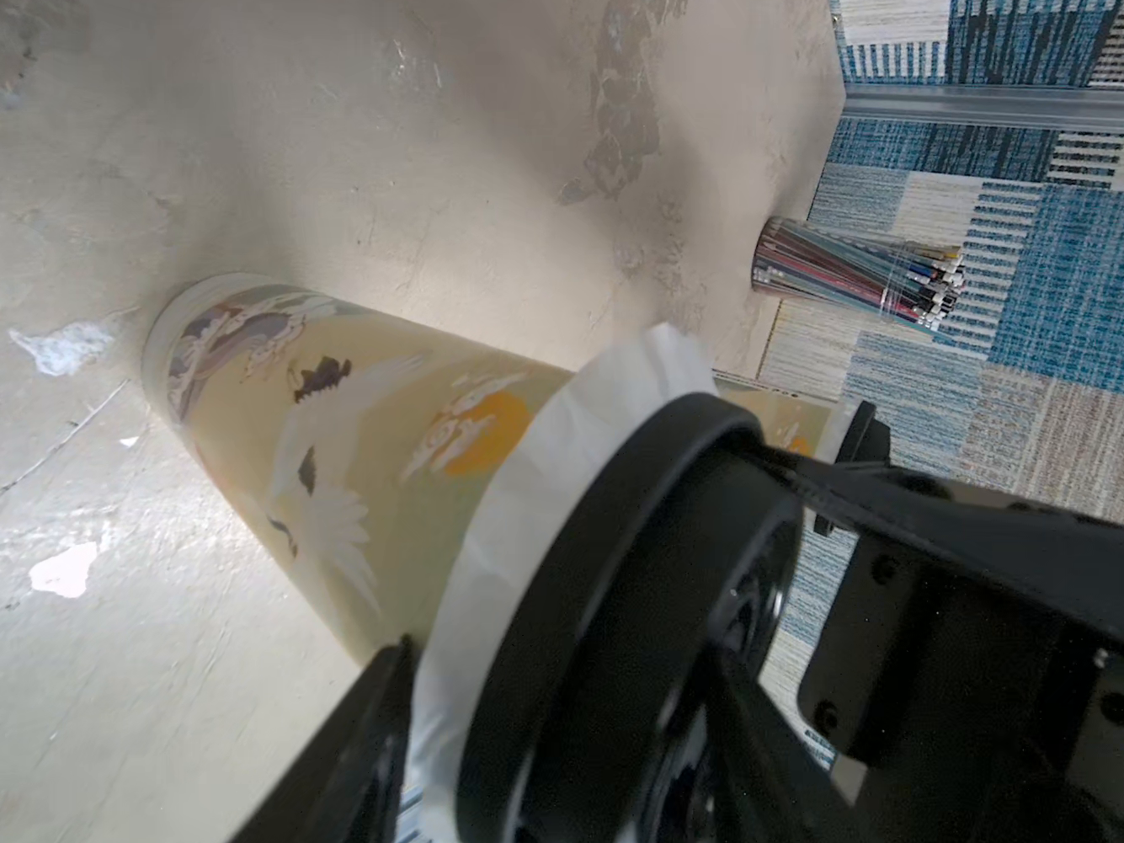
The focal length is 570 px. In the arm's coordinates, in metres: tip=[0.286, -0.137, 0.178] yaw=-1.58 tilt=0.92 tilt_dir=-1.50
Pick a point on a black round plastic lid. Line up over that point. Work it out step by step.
Black round plastic lid: at (565, 610)
Spot straight below the gripper: (164, 397)
Gap right in the image: about -0.008 m, after correcting for the viewing angle (in raw pixels, the point is right of the landing spot)
Gap up in the image: about 0.025 m, after correcting for the viewing angle (in raw pixels, the point is below the landing spot)
Image right, in the arm's axes = (cos(yaw), sin(yaw)) = (cos(-1.58), sin(-1.58)) = (-0.009, -1.000)
Image up, in the arm's axes = (-sin(yaw), cos(yaw)) = (1.000, -0.009)
Move = gap right * image right + gap up * image up = -0.008 * (-0.009, -1.000) + 0.025 * (1.000, -0.009) = (0.025, 0.008) m
Goal = tip + move = (0.286, -0.137) + (0.025, 0.008) = (0.311, -0.129) m
Length of the move = sqrt(0.025^2 + 0.008^2) = 0.026 m
Lined up already (within 0.02 m)? 0.026 >= 0.02, so no
